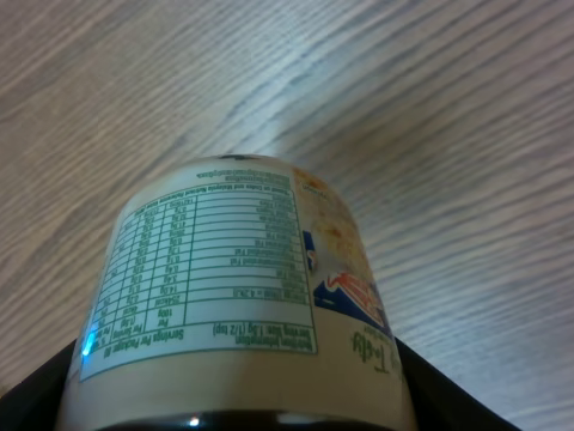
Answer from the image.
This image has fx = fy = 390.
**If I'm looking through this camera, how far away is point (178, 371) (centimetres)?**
5.6cm from the camera.

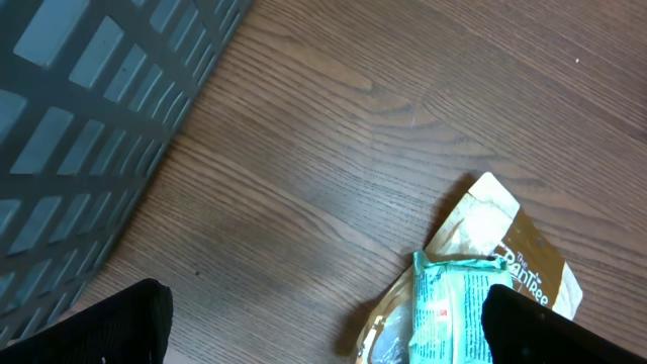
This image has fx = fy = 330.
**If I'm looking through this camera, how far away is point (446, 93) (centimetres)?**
29.9cm from the camera.

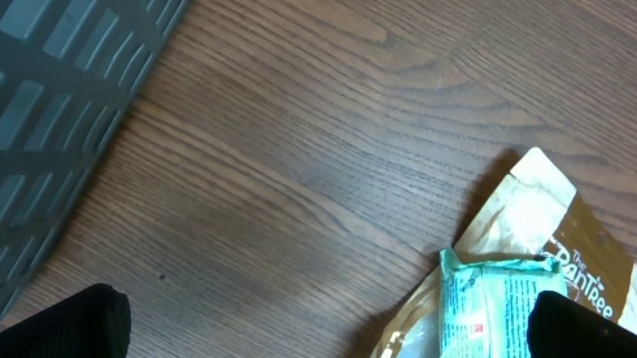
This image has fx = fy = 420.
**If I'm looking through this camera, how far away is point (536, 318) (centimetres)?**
9.4cm from the camera.

